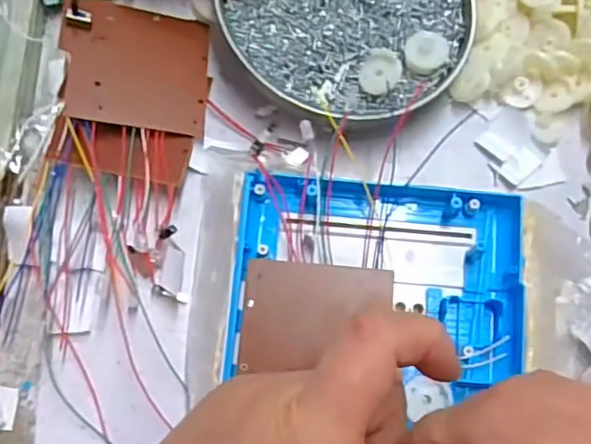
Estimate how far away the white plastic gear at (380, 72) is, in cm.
31.5
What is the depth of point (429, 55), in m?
0.311
